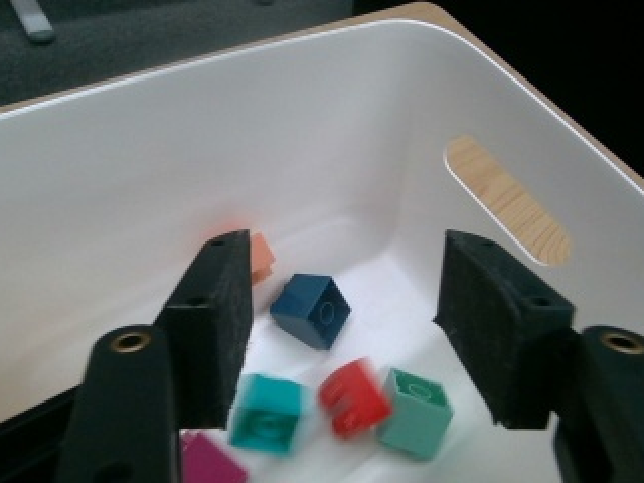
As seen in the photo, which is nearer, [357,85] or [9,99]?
[357,85]

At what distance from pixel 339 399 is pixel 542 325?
0.17m

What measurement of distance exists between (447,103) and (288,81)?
86 mm

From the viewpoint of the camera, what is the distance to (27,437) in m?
0.06

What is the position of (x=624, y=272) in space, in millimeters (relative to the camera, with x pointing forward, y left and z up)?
(187, -127, -13)

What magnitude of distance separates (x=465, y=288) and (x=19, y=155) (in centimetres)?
14.5

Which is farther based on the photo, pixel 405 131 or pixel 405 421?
pixel 405 131

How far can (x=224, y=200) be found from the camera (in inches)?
9.14

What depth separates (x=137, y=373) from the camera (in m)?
0.06

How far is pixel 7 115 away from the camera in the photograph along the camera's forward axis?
0.424 ft

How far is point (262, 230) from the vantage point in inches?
10.90

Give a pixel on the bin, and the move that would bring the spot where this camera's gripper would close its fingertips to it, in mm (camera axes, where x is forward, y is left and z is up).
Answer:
(180, 69), offset (42, 56, 70)

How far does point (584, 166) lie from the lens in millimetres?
187

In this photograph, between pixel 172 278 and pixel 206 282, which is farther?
pixel 172 278

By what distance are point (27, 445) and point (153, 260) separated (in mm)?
182

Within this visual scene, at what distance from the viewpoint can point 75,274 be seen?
0.20 meters

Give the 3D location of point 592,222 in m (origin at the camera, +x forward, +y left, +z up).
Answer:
(0.193, -0.117, 0.008)

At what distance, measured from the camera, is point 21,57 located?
1.20m
